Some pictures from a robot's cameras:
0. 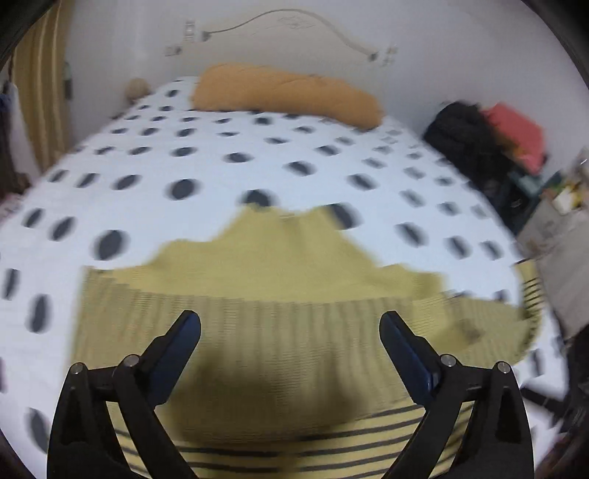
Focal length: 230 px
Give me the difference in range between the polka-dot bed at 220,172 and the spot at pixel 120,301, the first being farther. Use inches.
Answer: 8.5
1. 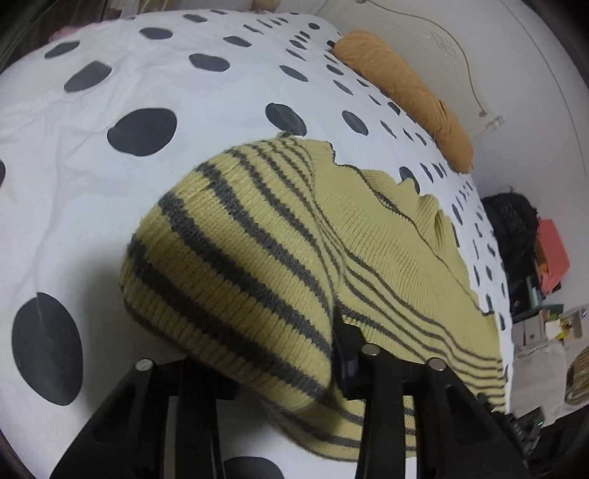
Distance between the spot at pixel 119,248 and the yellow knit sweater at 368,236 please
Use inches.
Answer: 6.8
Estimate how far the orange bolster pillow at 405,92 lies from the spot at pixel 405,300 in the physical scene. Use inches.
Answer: 35.8
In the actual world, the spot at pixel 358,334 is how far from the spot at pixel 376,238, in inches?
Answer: 4.2
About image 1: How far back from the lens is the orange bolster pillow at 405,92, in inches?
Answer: 26.4
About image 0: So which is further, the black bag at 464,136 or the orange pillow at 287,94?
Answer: black bag
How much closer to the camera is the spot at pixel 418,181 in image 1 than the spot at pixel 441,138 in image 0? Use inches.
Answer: 30.2
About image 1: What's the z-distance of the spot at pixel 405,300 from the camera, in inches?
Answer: 6.8
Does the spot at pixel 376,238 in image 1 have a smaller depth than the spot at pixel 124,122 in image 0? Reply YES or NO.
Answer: YES.
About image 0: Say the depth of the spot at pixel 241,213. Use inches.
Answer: 12.6
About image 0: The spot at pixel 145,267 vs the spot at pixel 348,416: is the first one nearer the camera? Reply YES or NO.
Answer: NO.
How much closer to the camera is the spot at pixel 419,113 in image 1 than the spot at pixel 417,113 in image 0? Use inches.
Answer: 27.4
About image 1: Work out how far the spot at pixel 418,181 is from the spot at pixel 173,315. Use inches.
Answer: 18.1
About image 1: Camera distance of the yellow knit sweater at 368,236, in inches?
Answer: 6.7
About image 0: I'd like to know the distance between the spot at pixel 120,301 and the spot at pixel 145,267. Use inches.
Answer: 2.1
